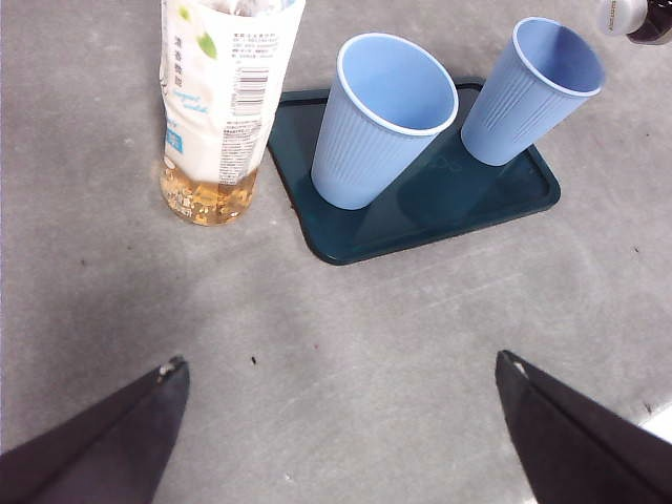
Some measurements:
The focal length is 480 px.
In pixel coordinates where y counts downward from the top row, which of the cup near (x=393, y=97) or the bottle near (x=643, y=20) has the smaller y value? the bottle
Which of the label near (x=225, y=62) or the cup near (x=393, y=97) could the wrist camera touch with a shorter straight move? the label
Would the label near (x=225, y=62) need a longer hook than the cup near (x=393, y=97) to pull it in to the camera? no
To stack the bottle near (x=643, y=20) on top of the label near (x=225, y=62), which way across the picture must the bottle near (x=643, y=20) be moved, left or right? left
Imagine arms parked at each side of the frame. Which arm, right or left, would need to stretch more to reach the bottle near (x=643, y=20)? left
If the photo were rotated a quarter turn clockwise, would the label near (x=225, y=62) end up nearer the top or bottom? top
